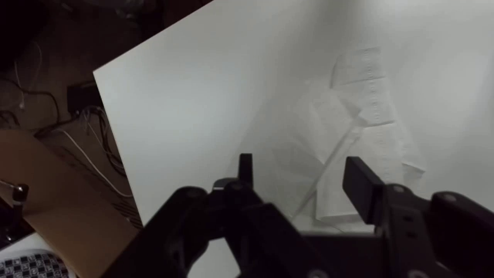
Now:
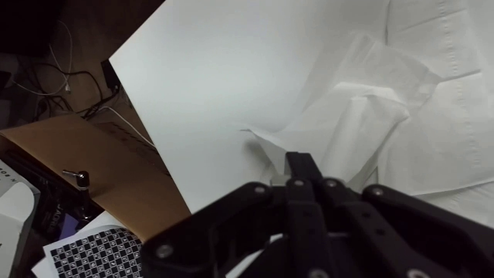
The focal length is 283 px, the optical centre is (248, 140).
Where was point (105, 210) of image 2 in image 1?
[35, 231]
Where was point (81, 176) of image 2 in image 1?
[19, 189]
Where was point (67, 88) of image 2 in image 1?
[21, 106]
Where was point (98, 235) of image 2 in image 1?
[19, 261]
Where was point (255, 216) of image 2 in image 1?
on the gripper
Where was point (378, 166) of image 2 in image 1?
[317, 190]
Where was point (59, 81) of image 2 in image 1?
[15, 98]
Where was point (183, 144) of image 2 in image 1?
[148, 155]
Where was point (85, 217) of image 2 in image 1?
[9, 238]
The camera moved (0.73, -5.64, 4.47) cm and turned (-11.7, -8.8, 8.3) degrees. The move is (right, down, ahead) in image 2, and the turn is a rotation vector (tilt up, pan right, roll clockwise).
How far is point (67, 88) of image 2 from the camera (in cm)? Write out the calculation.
Match in image 1: (21, 106)
Lens distortion: small
Without the rotation = (21, 106) rotated by (11.7, 8.8, -8.3) degrees = (73, 80)
Shift in y = 80 - 88 = -8 px, too small to triangulate
Depth by eye ~ 153.2 cm
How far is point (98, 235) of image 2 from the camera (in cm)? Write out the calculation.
Match in image 1: (19, 261)
Lens distortion: small
Without the rotation = (19, 261) rotated by (11.7, 8.8, -8.3) degrees = (108, 213)
Shift in y = 213 - 235 = -22 px
Pixels from centre = 213 - 140 = 73 px
Depth = (focal length * move down - pixels from centre * move ahead) / shift = (283 * (-5.64) - 73 * 4.47) / (-22) = (-1596.12 - 326.31) / (-22) = -1922.43 / (-22) = 87.4 cm
